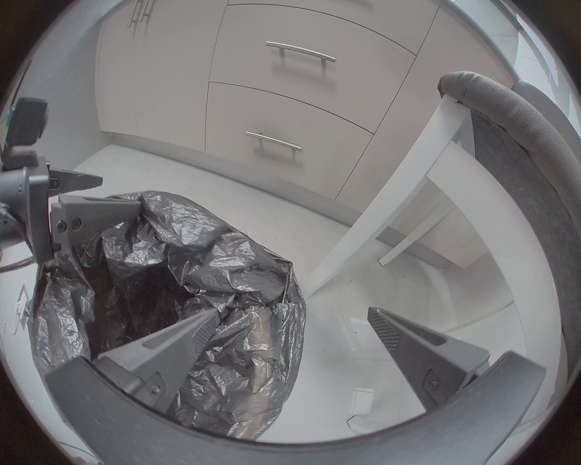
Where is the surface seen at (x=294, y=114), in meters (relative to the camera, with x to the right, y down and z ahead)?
(0.009, -0.289, 0.326)

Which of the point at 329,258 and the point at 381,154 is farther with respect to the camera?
the point at 381,154

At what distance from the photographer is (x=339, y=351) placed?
30.6cm

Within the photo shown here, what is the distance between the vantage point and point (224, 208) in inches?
18.53

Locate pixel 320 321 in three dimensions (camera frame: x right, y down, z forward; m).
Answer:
(0.071, 0.215, 0.343)

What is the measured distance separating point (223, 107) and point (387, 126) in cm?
42.6

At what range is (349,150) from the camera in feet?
1.185

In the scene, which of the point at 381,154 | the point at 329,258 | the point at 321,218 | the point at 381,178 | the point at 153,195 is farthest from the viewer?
the point at 321,218

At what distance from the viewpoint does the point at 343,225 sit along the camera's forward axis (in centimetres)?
60.2

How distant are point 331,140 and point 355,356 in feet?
1.778

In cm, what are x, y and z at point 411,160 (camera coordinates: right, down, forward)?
(10.8, -6.4, 11.0)

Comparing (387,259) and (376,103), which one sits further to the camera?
(387,259)

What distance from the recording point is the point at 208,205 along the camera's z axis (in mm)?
464

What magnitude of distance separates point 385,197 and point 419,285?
0.645m

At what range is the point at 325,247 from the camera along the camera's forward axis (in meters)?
0.498

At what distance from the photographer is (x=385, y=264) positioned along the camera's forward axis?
52.1cm

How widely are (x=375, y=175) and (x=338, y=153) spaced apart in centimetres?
12.2

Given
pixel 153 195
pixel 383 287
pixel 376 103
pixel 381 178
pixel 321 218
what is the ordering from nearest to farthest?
1. pixel 153 195
2. pixel 376 103
3. pixel 381 178
4. pixel 383 287
5. pixel 321 218

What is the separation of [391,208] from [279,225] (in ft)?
1.269

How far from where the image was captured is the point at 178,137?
0.415 m

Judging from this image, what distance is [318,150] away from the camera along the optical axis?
0.381 meters

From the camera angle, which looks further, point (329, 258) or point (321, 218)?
point (321, 218)

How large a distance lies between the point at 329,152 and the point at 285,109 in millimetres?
155
